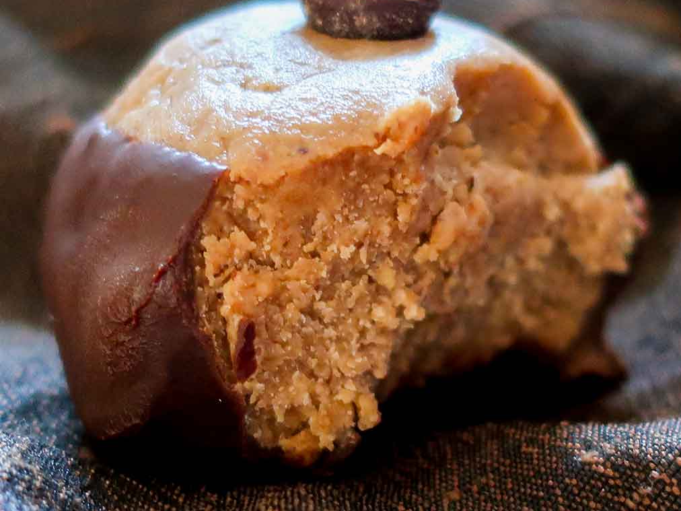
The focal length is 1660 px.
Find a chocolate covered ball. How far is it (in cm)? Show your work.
Location: (324, 221)
Edges: (48, 294), (624, 168)
Apparent span = sqrt((624 - 48)^2 + (294 - 168)^2) = 590 px
Actual span ≈ 3.4 cm
Depth = focal length * actual span / apparent span = 1660 * 3.4 / 590 = 9.6 cm
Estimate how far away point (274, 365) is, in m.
0.094
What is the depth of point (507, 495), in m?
0.096
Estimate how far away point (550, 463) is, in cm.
9.7
